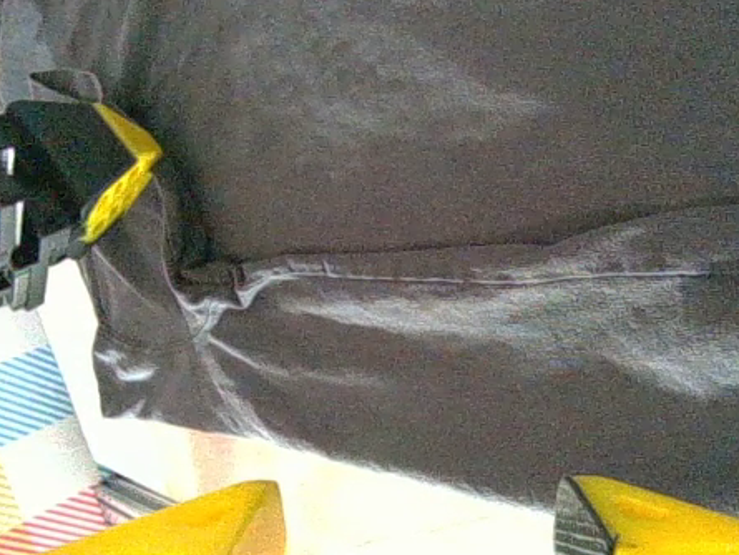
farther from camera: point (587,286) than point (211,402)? No.
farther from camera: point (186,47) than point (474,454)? Yes.
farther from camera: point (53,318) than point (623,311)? Yes.
